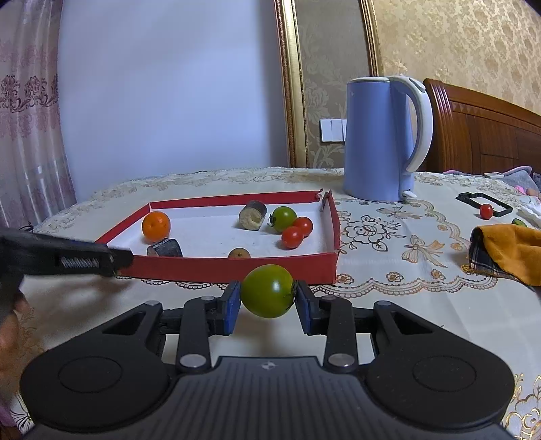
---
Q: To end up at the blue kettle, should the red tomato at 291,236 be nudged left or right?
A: Right
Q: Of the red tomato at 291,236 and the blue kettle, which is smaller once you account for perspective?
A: The red tomato
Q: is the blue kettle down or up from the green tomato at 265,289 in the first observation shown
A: Up
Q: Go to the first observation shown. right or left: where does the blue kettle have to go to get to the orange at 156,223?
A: Left
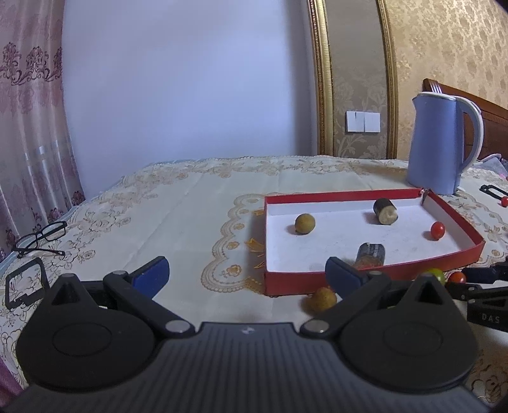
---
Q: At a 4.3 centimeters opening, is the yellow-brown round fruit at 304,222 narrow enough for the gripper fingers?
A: Yes
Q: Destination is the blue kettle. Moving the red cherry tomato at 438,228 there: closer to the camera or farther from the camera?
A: Farther
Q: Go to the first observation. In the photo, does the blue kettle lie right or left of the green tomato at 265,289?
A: Right
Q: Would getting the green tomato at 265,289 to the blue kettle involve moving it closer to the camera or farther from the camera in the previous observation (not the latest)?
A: Farther
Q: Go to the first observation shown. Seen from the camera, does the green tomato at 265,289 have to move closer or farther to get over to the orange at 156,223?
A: Farther
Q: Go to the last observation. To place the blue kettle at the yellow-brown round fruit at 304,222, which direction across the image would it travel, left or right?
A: Left
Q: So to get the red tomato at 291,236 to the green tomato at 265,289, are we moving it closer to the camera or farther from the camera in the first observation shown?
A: Closer
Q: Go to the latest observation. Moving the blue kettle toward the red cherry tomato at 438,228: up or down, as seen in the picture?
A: Down
